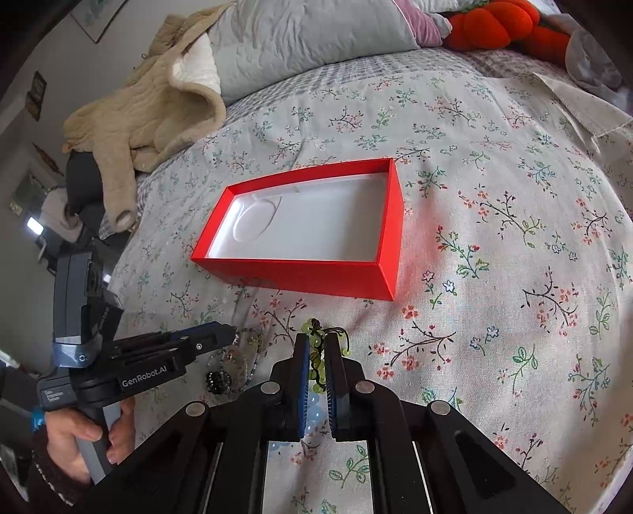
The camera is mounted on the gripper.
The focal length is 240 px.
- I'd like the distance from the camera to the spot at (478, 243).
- Approximately 16.0 centimetres.
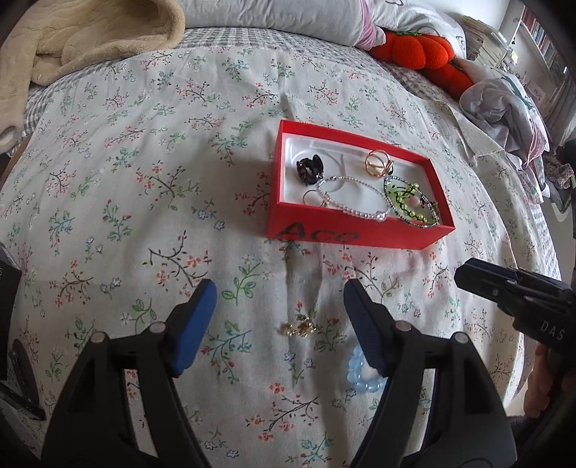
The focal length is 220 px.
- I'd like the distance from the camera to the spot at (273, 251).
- Approximately 19.2 centimetres.
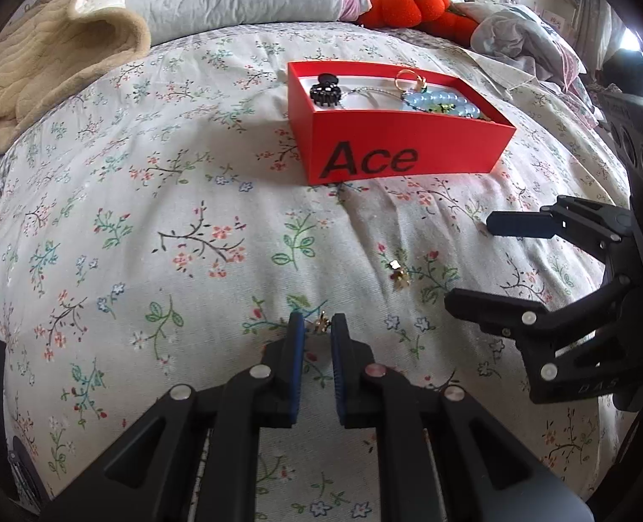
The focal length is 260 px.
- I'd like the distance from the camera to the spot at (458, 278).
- Approximately 13.7 centimetres.
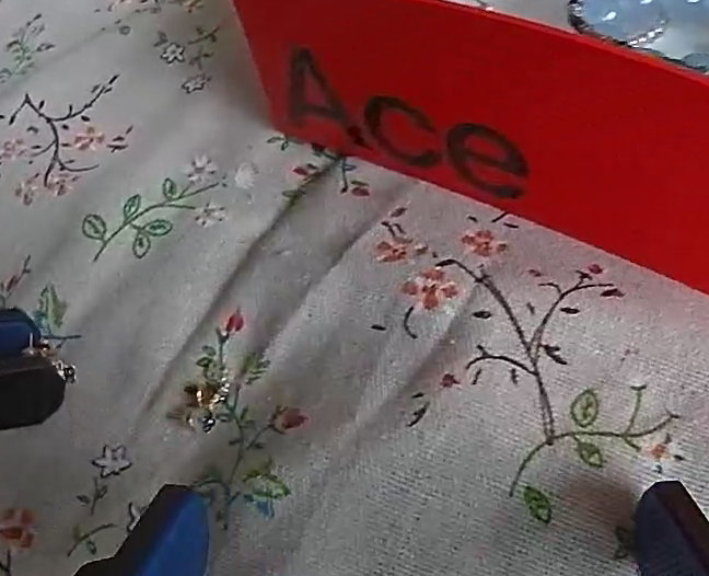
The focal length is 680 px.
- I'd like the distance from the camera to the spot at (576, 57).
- Approximately 11.1 centimetres.
